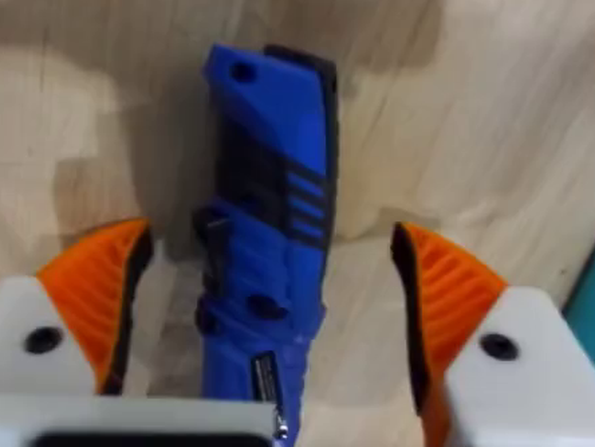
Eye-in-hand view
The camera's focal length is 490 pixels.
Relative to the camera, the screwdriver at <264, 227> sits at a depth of 16 centimeters.
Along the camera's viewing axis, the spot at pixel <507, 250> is 25 centimeters out.
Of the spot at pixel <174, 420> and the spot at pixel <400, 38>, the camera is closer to the spot at pixel <174, 420>.
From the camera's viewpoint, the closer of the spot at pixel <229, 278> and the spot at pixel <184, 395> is the spot at pixel <229, 278>.
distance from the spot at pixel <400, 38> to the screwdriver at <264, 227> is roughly 9 centimeters
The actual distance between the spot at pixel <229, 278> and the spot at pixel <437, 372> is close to 7 centimeters.
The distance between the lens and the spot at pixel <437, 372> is 14 centimeters.
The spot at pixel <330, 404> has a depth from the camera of 27 centimeters.
